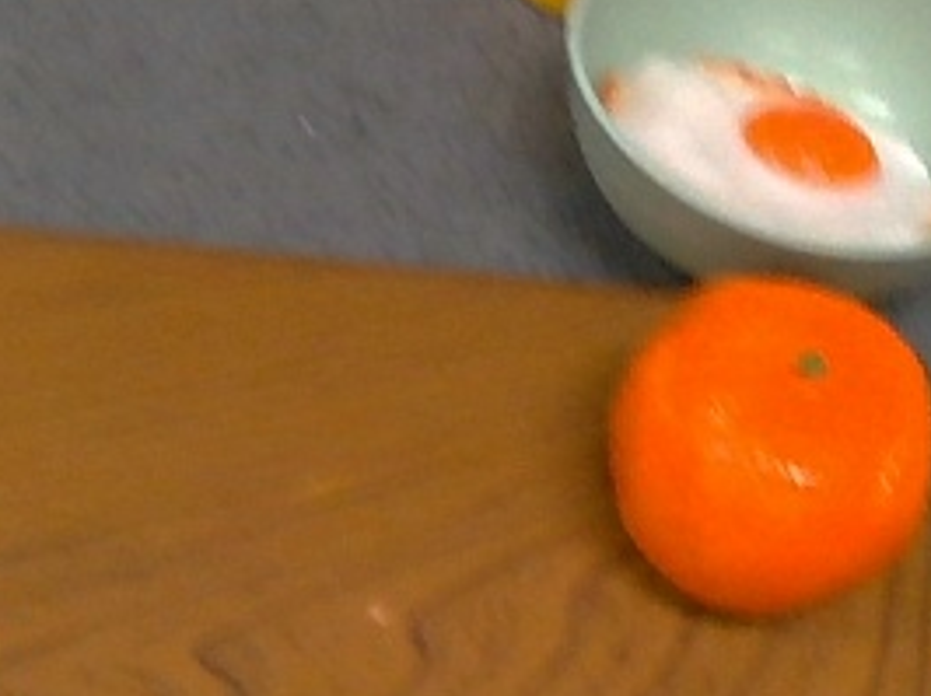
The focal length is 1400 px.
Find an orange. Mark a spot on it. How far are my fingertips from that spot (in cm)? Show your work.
Where the fingertips would meet: pixel (562, 641), depth ~ 10.2 cm
Orange: pixel (768, 410), depth ~ 29.6 cm
Forward = object depth - fingertip depth = 29.6 - 10.2 = 19.4 cm
Right of the fingertips ~ 6.3 cm
Down from the fingertips ~ -1.4 cm
Distance = sqrt(forward**2 + right**2 + down**2) = sqrt(19.4**2 + 6.3**2 + (-1.4)**2) = 20.4 cm
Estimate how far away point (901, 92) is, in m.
0.419
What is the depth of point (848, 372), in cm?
30.2
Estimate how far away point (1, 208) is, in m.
0.399
